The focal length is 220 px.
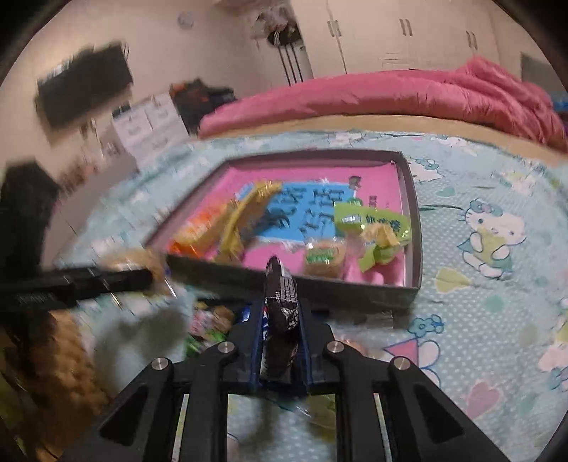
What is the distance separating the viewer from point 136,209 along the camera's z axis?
1.353 ft

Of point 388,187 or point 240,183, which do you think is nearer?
point 388,187

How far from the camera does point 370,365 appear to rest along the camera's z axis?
6.9cm

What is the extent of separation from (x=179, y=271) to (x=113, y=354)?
141mm

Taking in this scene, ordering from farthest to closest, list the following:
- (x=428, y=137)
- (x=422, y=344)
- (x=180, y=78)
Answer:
(x=180, y=78) → (x=428, y=137) → (x=422, y=344)

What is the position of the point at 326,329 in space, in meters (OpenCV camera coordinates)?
(0.020, 0.036, 0.091)

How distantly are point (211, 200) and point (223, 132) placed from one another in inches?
18.30

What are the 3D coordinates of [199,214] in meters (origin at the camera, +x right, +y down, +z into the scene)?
(-0.105, -0.044, 0.264)

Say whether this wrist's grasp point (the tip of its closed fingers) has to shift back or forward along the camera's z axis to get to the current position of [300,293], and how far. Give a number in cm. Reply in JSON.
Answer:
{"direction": "forward", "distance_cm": 4.1}

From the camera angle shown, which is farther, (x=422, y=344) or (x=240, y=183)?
(x=240, y=183)

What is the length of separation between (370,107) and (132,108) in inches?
58.87

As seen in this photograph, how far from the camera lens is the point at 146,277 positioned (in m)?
0.142

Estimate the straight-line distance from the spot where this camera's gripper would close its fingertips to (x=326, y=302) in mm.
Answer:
53

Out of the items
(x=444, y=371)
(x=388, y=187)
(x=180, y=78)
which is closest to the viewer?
(x=444, y=371)

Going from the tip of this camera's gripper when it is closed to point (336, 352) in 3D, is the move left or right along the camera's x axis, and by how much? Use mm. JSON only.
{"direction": "right", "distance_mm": 19}

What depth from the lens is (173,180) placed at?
45.6 centimetres

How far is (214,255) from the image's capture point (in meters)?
0.237

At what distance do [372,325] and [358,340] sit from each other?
0.053 feet

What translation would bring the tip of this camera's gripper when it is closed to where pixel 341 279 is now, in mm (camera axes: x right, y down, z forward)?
(44, -13, 31)

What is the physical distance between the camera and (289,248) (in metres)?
0.217

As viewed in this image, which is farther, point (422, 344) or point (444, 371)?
point (422, 344)

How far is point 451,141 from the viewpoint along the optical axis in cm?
29.7

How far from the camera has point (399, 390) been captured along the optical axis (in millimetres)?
52

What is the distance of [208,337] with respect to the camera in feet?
0.505

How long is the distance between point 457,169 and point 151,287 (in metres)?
0.406

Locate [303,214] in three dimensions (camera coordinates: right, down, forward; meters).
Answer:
(0.025, -0.040, 0.249)

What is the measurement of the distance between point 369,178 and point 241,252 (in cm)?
19.4
